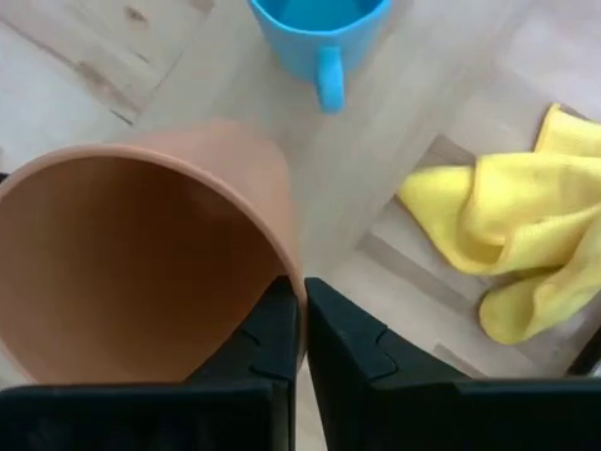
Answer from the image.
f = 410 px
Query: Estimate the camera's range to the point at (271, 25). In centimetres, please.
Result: 22.3 centimetres
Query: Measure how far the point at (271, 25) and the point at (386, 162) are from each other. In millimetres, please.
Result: 134 millimetres
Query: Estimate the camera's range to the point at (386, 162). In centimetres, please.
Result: 31.0 centimetres
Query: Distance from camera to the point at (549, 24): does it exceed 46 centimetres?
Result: no
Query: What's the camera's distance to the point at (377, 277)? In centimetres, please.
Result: 35.7 centimetres
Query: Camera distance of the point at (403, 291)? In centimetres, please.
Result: 35.7 centimetres
